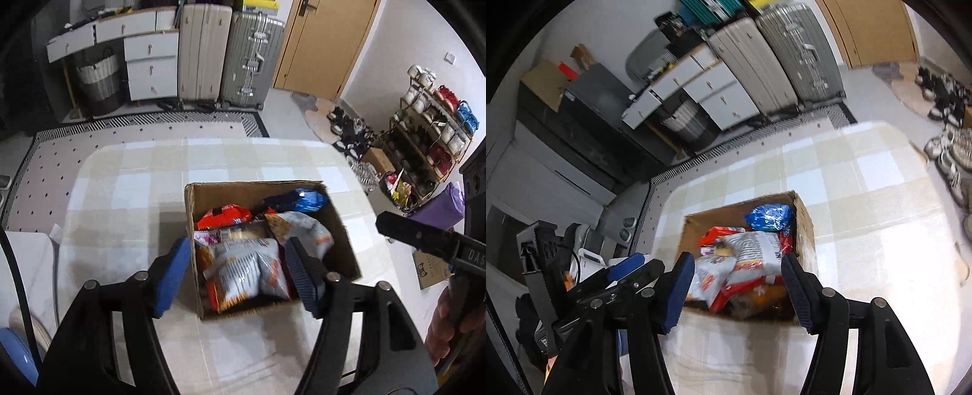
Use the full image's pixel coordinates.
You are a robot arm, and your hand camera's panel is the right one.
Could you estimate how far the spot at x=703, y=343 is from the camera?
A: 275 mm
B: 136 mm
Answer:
A
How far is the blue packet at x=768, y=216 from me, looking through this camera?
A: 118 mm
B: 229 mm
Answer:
B
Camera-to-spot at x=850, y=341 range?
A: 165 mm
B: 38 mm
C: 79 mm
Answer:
A
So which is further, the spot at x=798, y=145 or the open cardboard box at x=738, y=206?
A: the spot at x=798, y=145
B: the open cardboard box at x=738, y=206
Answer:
A
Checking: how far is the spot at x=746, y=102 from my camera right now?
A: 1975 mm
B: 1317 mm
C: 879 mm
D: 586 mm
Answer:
B
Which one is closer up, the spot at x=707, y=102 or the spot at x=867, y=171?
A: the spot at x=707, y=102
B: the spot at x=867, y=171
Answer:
B
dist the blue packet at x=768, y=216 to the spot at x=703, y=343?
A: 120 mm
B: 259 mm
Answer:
B
